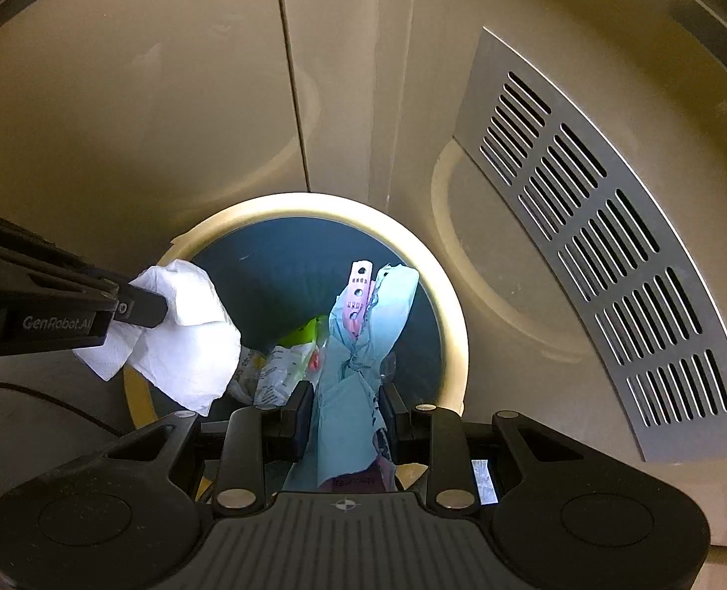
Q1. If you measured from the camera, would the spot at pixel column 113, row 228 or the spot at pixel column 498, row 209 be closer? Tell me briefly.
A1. It looks like the spot at pixel column 498, row 209 is nearer.

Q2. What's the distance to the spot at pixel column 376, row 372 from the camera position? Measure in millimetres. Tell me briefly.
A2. Somewhere near 136 mm.

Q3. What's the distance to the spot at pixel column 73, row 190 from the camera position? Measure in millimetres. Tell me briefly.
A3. Roughly 213 mm from the viewpoint.

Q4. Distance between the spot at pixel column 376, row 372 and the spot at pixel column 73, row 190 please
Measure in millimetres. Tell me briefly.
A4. Somewhere around 263 mm.

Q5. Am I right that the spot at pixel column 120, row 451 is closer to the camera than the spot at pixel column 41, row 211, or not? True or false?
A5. True.

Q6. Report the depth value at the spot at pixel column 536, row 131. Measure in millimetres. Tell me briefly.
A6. That's 154 mm.

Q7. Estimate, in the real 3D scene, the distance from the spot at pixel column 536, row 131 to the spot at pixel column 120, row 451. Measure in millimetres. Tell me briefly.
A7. Straight line: 200 mm.

